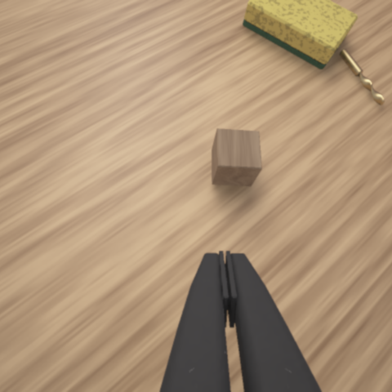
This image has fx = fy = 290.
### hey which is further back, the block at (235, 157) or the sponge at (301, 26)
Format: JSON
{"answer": "sponge"}

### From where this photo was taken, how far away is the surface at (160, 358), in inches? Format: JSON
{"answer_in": 7.3}

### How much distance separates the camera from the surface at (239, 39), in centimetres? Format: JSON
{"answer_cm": 29.9}

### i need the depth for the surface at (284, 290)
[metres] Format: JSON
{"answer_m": 0.207}

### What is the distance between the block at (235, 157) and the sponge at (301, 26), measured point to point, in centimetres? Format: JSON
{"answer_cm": 16.8}

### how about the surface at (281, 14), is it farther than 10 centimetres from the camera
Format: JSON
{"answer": true}

